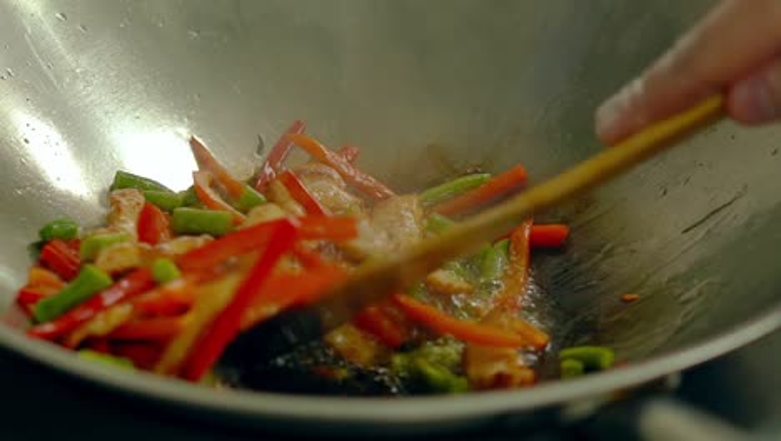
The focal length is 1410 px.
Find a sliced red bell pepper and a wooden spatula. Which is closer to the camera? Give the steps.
Sliced red bell pepper: at (262, 238), depth ≈ 55.0 cm
Wooden spatula: at (466, 236), depth ≈ 49.8 cm
Compare the depths: 49.8 < 55.0
Answer: wooden spatula
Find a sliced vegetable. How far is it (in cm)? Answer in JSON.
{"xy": [239, 304], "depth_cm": 52.0}
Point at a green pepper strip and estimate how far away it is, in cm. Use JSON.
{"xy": [72, 294], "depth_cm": 55.8}
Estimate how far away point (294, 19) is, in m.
0.734
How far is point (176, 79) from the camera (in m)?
0.713
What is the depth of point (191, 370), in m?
0.523
